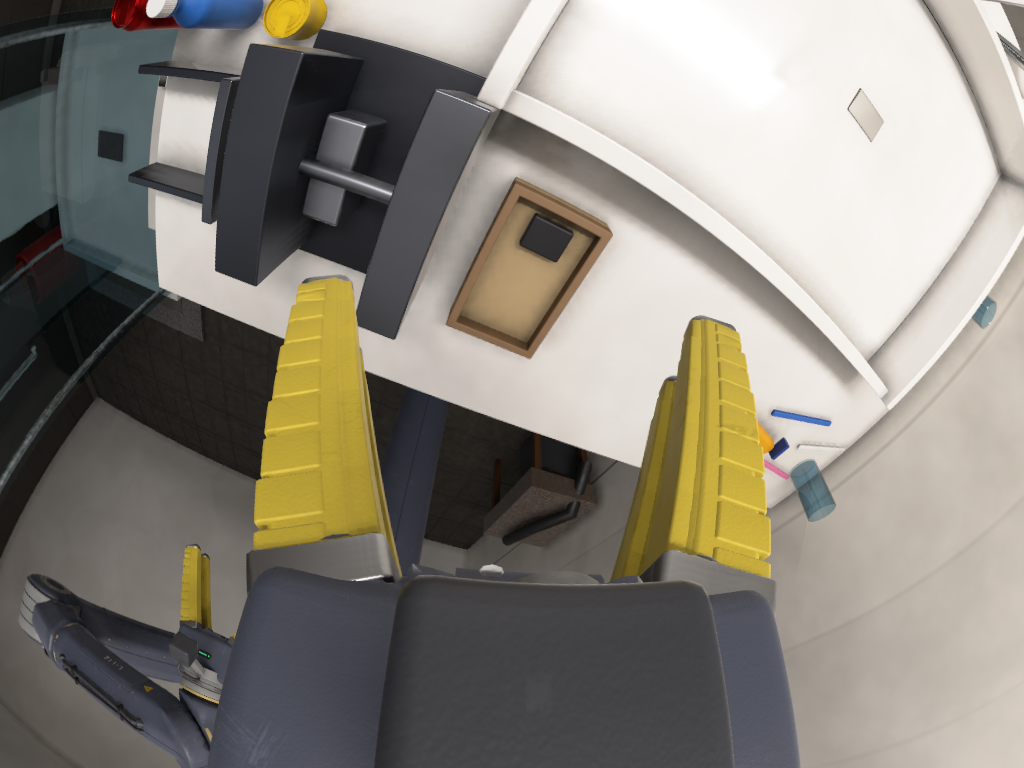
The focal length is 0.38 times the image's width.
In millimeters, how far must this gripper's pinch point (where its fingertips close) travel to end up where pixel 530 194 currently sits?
249

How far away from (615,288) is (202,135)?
1.790 feet

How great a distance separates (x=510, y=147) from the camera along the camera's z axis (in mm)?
336

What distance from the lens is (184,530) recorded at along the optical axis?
1817 millimetres

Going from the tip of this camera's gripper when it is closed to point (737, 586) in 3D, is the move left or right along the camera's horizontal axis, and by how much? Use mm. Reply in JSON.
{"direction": "right", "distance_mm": 37}

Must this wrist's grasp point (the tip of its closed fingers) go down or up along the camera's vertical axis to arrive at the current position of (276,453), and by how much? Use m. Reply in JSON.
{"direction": "down", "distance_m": 0.031}

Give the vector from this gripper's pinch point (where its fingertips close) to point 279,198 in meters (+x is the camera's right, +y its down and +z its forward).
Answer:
(-0.191, -0.133, 0.106)

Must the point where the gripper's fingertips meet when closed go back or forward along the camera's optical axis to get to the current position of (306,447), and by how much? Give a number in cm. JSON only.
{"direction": "back", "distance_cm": 7.6}

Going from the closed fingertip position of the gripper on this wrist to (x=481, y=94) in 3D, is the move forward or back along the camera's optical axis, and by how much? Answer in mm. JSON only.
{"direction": "forward", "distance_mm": 80}

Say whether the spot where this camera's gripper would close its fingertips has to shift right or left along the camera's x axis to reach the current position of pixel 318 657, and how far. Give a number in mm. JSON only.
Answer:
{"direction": "left", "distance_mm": 29}

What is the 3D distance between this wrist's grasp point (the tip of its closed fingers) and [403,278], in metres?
0.17

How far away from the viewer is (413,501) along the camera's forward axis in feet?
2.93

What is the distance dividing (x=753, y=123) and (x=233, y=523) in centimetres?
303.2

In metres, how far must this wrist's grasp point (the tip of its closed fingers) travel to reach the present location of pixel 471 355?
0.37

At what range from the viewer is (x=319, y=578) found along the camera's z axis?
4.9 centimetres

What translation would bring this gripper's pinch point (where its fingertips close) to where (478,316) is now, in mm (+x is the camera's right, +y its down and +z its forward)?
(-42, -62, 305)

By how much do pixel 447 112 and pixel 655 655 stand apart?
265 mm

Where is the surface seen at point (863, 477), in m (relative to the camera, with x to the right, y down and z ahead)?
(0.757, 0.201, 0.581)

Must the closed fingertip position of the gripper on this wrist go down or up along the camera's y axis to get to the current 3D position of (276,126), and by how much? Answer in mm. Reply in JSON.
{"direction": "up", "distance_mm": 163}

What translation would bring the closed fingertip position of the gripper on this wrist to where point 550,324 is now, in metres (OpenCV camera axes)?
(0.040, -0.050, 0.287)
